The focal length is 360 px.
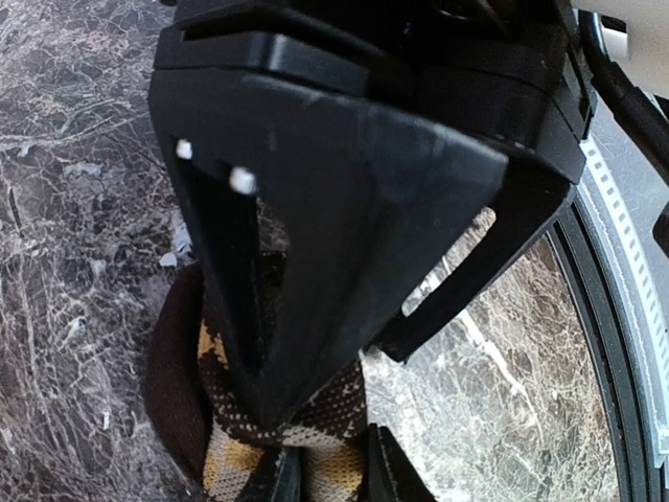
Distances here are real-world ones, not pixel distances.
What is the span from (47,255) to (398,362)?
5.14 inches

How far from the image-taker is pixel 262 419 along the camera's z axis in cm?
7.4

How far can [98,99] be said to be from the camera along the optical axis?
11.6cm

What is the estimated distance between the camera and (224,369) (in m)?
0.083

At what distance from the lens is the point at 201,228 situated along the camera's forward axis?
0.066 meters

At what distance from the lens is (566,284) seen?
16.8cm

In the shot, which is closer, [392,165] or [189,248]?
[392,165]

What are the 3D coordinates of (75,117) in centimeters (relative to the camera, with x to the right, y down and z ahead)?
(-9.9, -5.3, 11.1)

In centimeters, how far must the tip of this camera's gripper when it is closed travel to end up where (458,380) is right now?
6.4

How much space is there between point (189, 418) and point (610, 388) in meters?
0.233

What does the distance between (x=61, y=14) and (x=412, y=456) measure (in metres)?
0.258

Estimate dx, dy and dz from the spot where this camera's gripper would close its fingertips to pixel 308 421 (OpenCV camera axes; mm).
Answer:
(-6, -14, -13)

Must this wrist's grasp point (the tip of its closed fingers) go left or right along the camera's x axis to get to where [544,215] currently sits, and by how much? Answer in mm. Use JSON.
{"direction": "right", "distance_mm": 54}

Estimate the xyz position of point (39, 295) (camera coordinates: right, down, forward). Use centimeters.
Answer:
(-9.5, 1.4, 9.2)

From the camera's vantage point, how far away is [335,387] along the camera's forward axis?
0.082 metres

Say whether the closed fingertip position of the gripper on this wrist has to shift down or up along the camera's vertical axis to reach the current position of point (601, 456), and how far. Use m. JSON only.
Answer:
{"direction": "down", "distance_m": 0.071}

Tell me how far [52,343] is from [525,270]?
0.658ft

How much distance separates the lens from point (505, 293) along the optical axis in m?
0.151

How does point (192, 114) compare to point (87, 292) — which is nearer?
point (192, 114)

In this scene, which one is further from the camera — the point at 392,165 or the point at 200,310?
the point at 200,310

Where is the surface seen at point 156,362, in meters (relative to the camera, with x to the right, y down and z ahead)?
(-0.051, 0.033, 0.096)

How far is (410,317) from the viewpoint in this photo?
11.1 centimetres

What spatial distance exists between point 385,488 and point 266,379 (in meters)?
0.034

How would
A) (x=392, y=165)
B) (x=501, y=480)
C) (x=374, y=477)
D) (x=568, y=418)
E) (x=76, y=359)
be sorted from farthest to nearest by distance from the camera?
1. (x=568, y=418)
2. (x=501, y=480)
3. (x=76, y=359)
4. (x=374, y=477)
5. (x=392, y=165)

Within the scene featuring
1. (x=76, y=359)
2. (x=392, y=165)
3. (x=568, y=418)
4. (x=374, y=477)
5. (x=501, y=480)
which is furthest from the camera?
(x=568, y=418)

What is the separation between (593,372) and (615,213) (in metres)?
0.122

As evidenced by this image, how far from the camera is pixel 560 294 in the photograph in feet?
0.541
